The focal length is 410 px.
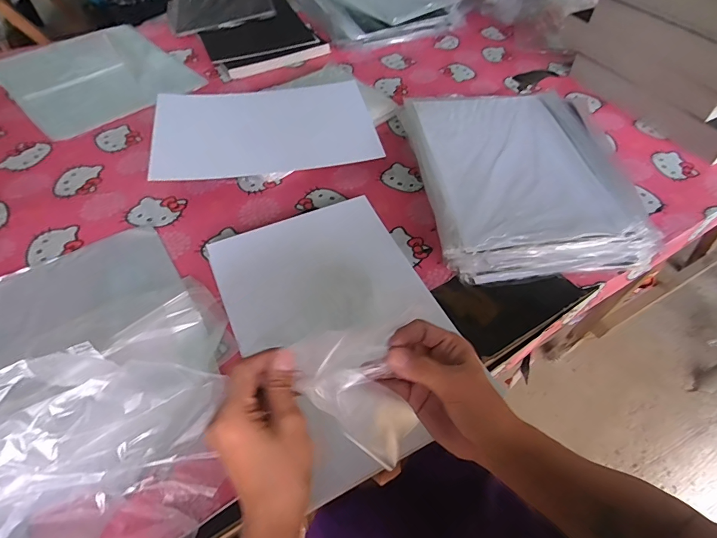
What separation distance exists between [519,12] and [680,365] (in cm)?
137.1

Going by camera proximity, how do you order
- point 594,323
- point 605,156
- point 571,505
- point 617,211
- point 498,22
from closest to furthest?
1. point 571,505
2. point 617,211
3. point 605,156
4. point 498,22
5. point 594,323

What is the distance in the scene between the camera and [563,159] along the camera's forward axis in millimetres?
660

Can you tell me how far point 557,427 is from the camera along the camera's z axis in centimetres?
145.5

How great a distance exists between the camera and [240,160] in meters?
0.715

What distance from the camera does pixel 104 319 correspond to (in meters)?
0.566

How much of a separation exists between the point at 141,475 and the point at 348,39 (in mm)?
996

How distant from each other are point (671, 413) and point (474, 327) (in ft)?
4.225

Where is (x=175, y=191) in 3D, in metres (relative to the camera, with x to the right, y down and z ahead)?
(-0.310, -0.133, 0.727)

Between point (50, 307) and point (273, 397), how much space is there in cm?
45.1

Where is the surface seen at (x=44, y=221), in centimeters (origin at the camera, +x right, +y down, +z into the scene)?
(-50.0, -7.6, 70.2)

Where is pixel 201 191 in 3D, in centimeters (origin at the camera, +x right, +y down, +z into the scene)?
(-26.7, -13.5, 72.8)

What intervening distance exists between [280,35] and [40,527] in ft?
4.144

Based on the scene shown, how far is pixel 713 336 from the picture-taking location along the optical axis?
1.503 metres

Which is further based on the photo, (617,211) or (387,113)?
(387,113)

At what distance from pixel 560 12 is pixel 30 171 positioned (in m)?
1.319

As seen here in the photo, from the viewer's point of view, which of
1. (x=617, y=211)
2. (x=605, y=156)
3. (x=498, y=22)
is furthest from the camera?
(x=498, y=22)

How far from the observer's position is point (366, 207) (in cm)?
64.8

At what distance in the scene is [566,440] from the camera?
1459mm

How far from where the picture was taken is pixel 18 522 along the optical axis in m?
0.430

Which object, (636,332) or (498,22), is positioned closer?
(498,22)

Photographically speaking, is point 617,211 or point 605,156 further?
point 605,156

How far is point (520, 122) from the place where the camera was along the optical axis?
0.728 meters
